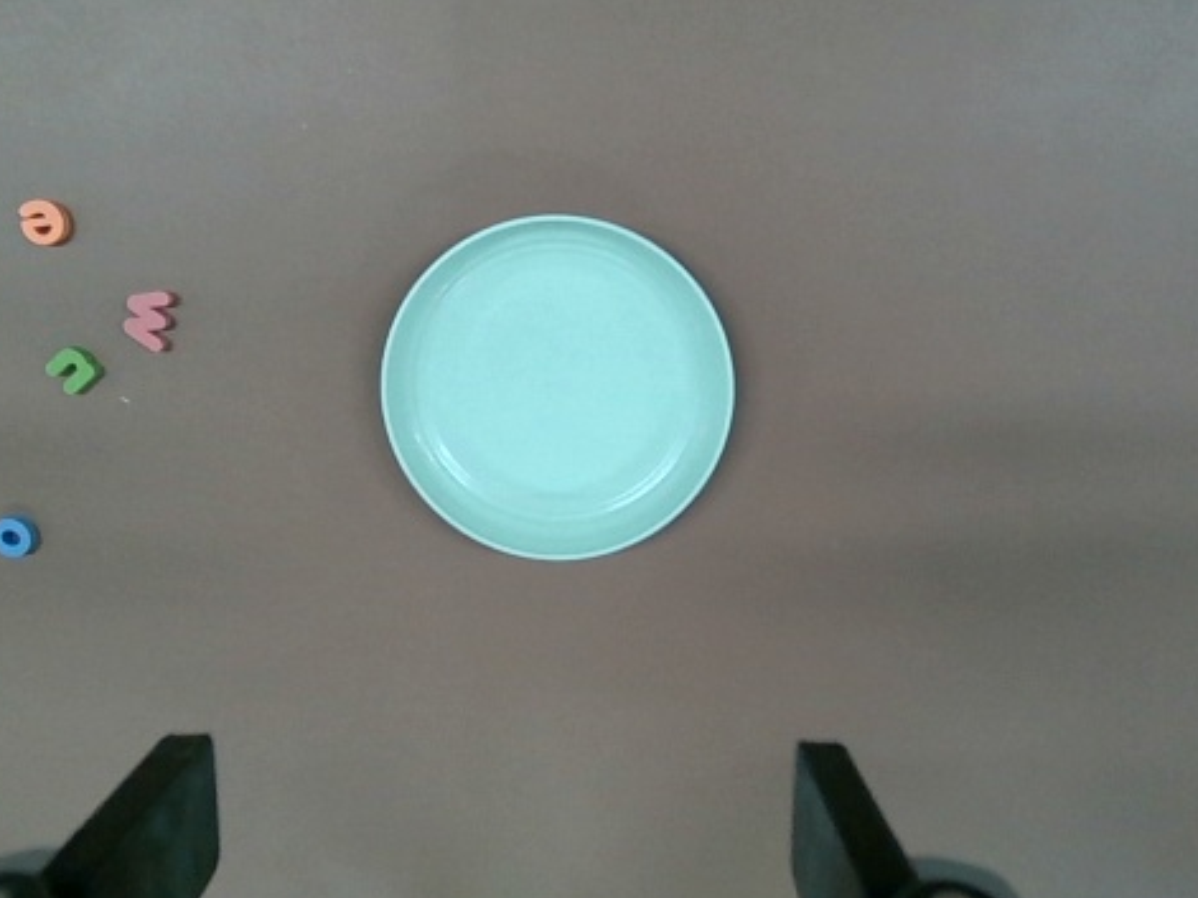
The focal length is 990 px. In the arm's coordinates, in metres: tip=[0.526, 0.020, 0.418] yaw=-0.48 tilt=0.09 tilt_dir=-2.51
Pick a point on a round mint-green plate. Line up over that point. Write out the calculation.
Round mint-green plate: pixel (558, 382)
Where the gripper would land: (580, 370)
Gap right in the picture ~ -0.013 m
Gap up in the picture ~ -0.008 m
Picture right, in the arm's axes = (cos(yaw), sin(yaw)) = (cos(-0.48), sin(-0.48)) = (0.887, -0.462)
Picture up, in the arm's axes = (-sin(yaw), cos(yaw)) = (0.462, 0.887)
Move = gap right * picture right + gap up * picture up = -0.013 * (0.887, -0.462) + (-0.008) * (0.462, 0.887) = (-0.015, -0.001) m
Target = tip + move = (0.526, 0.020) + (-0.015, -0.001) = (0.511, 0.019) m
Distance to move = sqrt((-0.015)**2 + (-0.001)**2) = 0.015 m
Already lined up (within 0.02 m)? 0.015 < 0.02, so yes
